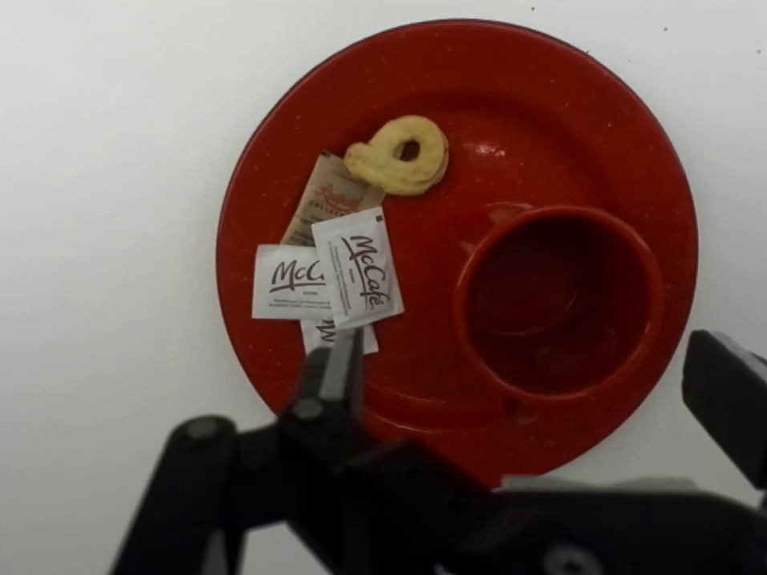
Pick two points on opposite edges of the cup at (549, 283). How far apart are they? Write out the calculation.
True span ≈ 8.8 cm
Opposite edges: (520, 213), (594, 390)
Apparent span = √((594 − 520)² + (390 − 213)²) = 192 px
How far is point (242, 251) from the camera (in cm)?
31.1
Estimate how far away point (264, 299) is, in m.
0.32
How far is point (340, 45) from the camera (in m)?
0.31
